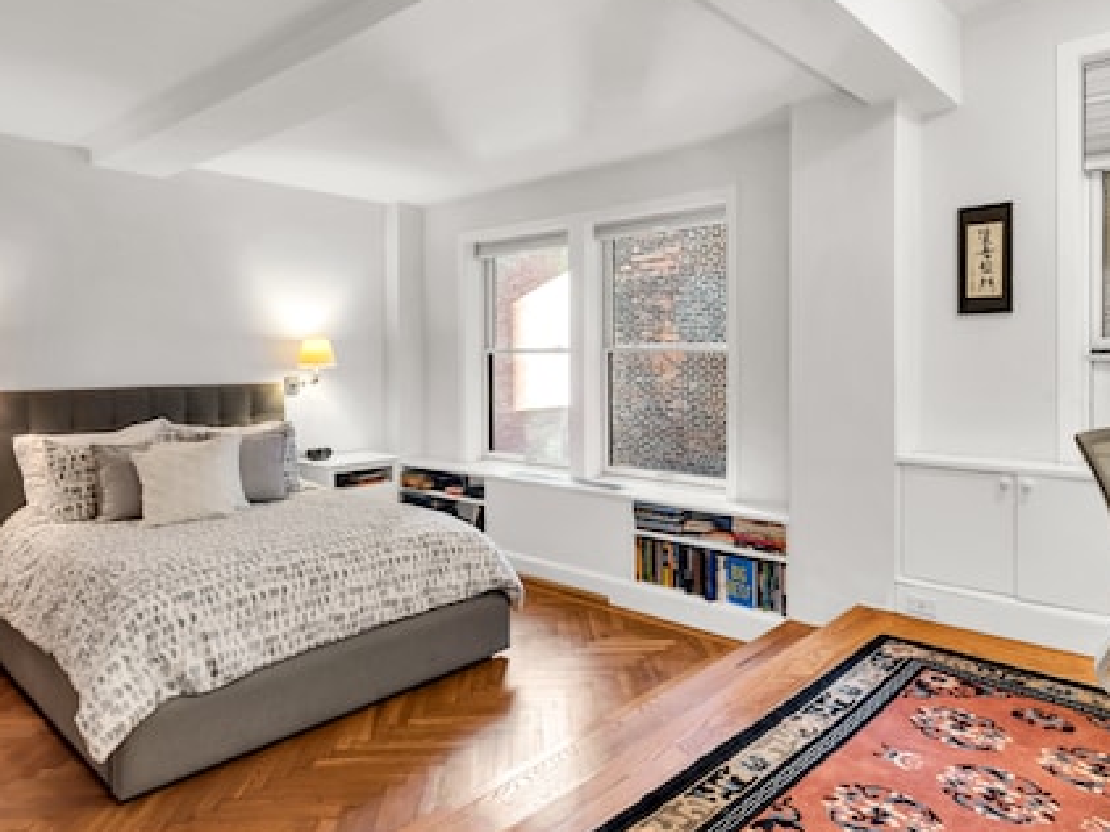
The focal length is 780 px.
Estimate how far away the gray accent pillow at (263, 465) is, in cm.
399.8
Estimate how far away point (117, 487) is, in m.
3.50
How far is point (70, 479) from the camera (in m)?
3.54
